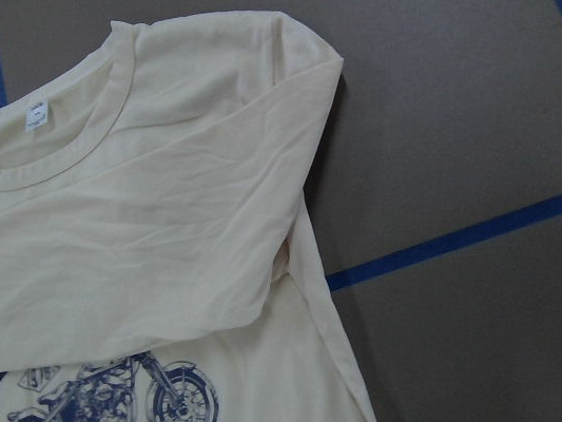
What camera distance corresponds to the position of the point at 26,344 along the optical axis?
357 mm

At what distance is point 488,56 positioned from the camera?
0.939 feet

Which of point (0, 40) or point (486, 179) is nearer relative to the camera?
point (486, 179)

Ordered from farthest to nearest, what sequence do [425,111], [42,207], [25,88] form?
[25,88], [42,207], [425,111]

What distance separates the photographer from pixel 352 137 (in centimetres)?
30.5

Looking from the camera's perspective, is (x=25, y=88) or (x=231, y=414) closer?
(x=231, y=414)

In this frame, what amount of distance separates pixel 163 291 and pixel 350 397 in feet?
0.446

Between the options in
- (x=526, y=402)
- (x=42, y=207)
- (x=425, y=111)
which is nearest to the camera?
(x=526, y=402)

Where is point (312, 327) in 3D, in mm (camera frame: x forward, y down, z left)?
(293, 70, -19)

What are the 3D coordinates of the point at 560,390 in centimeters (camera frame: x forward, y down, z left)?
(25.3, 9.3, -14.5)

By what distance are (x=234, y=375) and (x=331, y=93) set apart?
0.603 feet

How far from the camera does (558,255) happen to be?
0.858 feet

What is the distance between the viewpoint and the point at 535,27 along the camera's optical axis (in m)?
0.280

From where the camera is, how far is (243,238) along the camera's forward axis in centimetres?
30.5

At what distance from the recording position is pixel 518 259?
0.268 meters

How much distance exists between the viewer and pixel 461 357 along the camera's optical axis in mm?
270

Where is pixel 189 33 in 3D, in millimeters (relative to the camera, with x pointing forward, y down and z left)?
(354, -130, 67)

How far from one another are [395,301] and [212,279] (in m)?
0.113

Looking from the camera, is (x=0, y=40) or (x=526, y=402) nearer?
(x=526, y=402)

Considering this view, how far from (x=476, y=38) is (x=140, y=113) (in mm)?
233

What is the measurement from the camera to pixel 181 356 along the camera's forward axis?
0.320 meters

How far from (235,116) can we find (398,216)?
12.7 centimetres

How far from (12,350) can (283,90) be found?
0.273 meters
